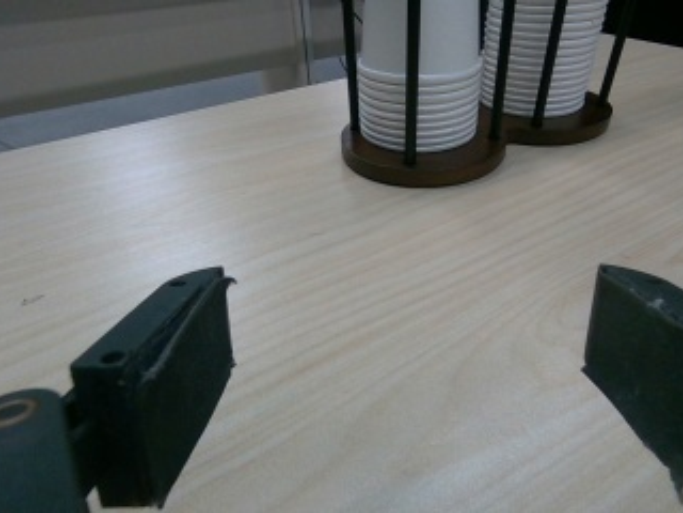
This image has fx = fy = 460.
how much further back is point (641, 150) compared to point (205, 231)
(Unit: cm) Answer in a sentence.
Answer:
Behind point (205, 231), at a greater camera distance, sits point (641, 150), by 4.2 cm.
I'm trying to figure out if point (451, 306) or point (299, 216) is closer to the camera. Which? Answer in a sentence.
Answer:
When point (451, 306) and point (299, 216) are compared by distance to the camera, the closer is point (451, 306).
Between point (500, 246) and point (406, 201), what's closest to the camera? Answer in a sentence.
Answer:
Between point (406, 201) and point (500, 246), the nearer to the camera turns out to be point (500, 246).
